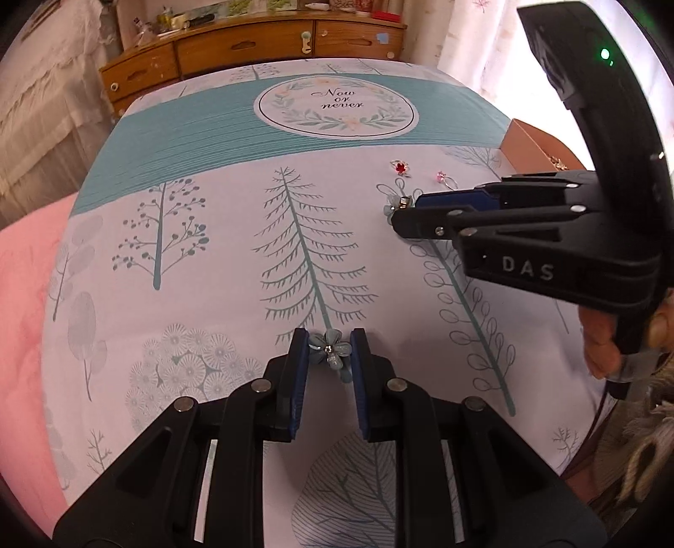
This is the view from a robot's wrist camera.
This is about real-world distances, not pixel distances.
distance from pixel <399, 135> to pixel <382, 420>:
26 cm
more distant of pixel <301, 60> / pixel <195, 334>:
pixel <301, 60>
pixel <229, 256> camera depth:
15 cm
pixel <301, 60>–pixel <477, 227> distance:
49 cm
deeper object, pixel <505, 378> vs pixel <477, 227>:
pixel <505, 378>
closer to camera (pixel <399, 135> vs pixel <382, 420>):
pixel <382, 420>
